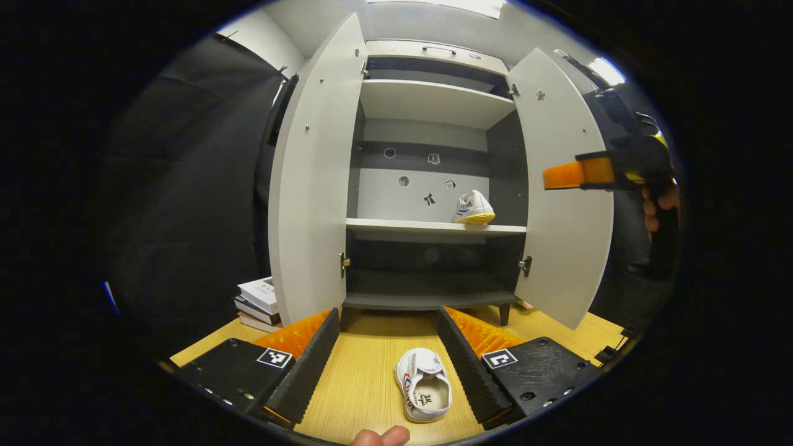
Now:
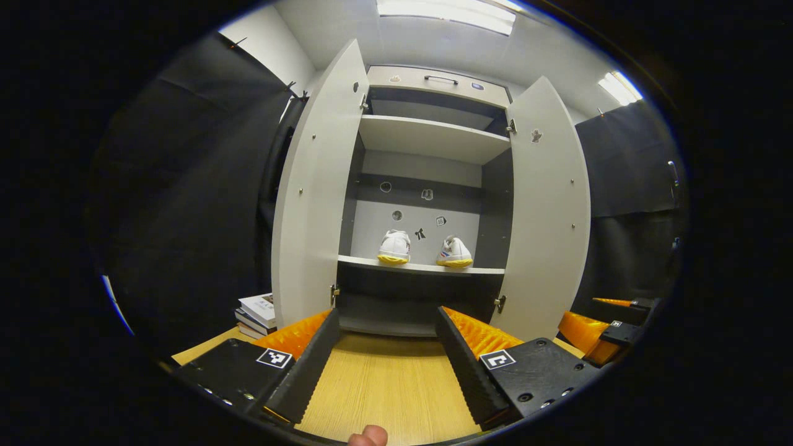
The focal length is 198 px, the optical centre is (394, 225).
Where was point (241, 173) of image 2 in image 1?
[235, 153]
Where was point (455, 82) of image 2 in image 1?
[452, 52]
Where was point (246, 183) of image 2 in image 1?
[240, 163]
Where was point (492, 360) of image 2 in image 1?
on the gripper
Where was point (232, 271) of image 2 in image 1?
[225, 259]
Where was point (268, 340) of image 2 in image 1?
on the gripper
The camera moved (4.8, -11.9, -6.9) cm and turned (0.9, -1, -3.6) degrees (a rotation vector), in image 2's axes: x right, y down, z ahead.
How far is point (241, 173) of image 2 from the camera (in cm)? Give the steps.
Match in image 1: (235, 153)
Lens distortion: too large to triangulate
Depth by eye ≈ 69.9 cm
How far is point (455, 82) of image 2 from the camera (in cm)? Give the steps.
Match in image 1: (452, 52)
Lens distortion: too large to triangulate
Depth by eye ≈ 47.7 cm
